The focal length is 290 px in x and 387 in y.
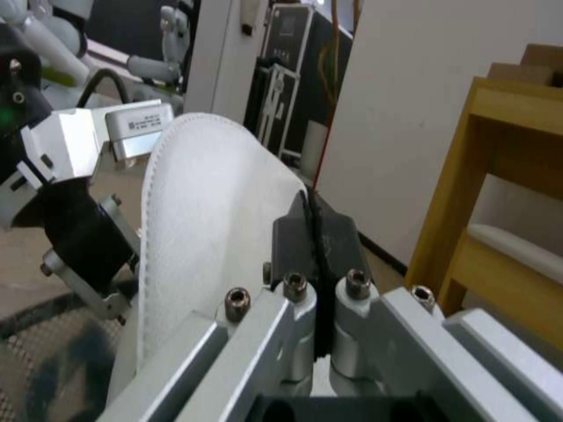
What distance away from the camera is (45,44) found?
1300mm

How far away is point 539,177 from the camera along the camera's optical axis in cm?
117.1

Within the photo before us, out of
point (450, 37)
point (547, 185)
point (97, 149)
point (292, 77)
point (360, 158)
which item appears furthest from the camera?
point (292, 77)

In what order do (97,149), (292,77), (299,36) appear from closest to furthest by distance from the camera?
1. (97,149)
2. (292,77)
3. (299,36)

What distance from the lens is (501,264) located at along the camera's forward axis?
0.84m

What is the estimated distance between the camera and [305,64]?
3112 millimetres

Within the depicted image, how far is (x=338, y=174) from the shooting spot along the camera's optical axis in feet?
7.05

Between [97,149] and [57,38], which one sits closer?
[97,149]

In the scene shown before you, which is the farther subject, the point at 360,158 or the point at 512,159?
the point at 360,158

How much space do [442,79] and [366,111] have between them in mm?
497

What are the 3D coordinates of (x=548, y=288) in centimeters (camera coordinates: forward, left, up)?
(76.1, -71.0, -15.4)

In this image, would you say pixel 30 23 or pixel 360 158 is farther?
pixel 360 158

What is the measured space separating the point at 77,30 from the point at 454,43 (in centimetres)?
199.5

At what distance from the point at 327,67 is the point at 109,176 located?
1.96 meters

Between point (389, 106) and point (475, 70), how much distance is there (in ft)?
1.57

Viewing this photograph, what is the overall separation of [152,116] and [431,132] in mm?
1729

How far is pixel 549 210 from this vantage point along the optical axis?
1.21m

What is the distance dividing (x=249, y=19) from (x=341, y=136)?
912 millimetres

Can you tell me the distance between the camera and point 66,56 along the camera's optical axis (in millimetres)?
1375

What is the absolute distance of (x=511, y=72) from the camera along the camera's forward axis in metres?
0.97

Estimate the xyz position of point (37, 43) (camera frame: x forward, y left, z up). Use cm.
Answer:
(127.6, 108.8, 56.4)

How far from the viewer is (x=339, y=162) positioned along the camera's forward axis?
214.0 cm

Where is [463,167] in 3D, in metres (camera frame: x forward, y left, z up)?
(1.156, -0.735, 0.133)
